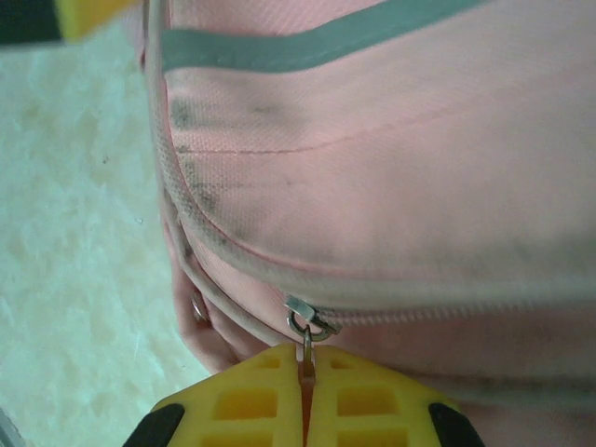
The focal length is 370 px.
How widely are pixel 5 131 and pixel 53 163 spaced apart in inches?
3.18

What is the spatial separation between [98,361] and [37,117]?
0.668 ft

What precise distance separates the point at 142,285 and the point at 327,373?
0.174m

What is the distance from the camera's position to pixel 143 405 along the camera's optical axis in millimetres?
208

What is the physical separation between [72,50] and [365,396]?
0.335 meters

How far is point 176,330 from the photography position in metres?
0.206

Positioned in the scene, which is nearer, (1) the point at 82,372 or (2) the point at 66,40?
(2) the point at 66,40

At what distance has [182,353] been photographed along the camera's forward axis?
20.2cm

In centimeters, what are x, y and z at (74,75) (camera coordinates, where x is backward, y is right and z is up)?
(-27.9, -17.2, 11.7)

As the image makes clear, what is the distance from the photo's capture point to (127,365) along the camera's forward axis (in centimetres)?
21.8

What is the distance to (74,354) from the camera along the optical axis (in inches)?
9.36

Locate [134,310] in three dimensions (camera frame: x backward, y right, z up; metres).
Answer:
(-0.221, -0.099, -0.050)

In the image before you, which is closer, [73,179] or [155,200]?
[155,200]

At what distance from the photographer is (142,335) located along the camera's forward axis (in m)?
0.216

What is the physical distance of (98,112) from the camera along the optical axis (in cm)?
26.1

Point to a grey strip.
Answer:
(306, 47)

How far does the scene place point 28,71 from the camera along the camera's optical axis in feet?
1.009
